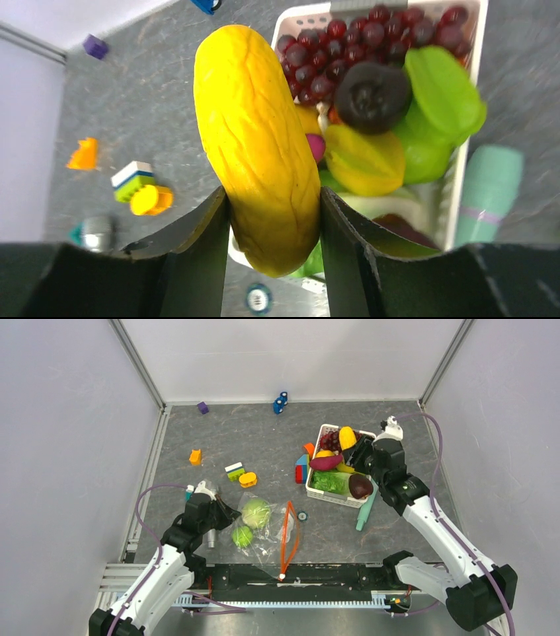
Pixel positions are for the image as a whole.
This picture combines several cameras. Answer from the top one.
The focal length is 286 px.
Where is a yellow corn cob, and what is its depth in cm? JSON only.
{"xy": [261, 145], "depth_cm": 11.6}
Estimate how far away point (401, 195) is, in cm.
25.6
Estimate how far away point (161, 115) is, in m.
0.53
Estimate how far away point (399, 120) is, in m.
0.22
